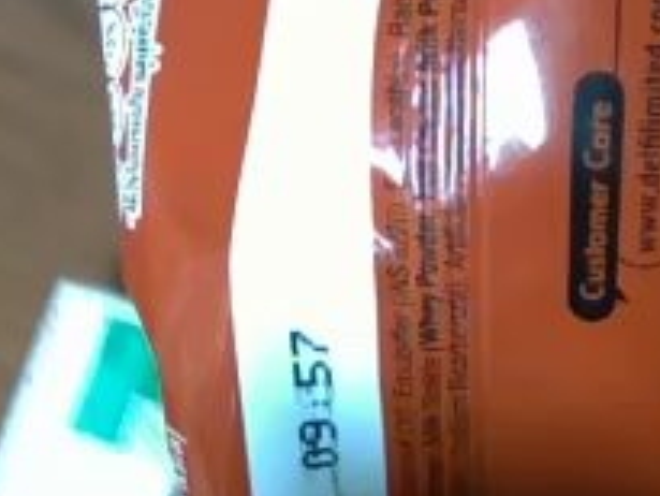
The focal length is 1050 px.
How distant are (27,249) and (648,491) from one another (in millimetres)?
283

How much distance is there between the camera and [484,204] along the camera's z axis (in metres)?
0.060

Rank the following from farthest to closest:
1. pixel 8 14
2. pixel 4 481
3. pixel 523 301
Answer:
1. pixel 8 14
2. pixel 4 481
3. pixel 523 301

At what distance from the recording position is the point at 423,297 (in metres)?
0.062

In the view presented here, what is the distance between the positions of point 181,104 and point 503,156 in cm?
2.1

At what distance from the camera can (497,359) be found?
62 millimetres

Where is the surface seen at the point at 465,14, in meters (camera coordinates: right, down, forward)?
(0.008, -0.014, 0.060)

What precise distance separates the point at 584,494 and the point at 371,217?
22 millimetres

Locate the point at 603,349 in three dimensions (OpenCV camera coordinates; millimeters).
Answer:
(16, 6, 61)

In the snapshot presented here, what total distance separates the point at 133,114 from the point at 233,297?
0.57 inches

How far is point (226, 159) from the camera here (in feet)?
0.216

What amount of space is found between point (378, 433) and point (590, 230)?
0.71 inches

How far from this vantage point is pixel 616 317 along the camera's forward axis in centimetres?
6.0

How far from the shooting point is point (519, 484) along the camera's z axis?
2.50 inches

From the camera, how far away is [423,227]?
6.1 cm

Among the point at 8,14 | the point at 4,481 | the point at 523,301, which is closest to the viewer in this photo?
the point at 523,301

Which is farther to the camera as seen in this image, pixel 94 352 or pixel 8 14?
pixel 8 14

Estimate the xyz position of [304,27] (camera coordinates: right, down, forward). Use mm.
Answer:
(-1, -14, 65)

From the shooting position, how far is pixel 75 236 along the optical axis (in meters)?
0.320

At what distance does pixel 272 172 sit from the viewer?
6.4cm

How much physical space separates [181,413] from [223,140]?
0.060 feet

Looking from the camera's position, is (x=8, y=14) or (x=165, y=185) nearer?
(x=165, y=185)
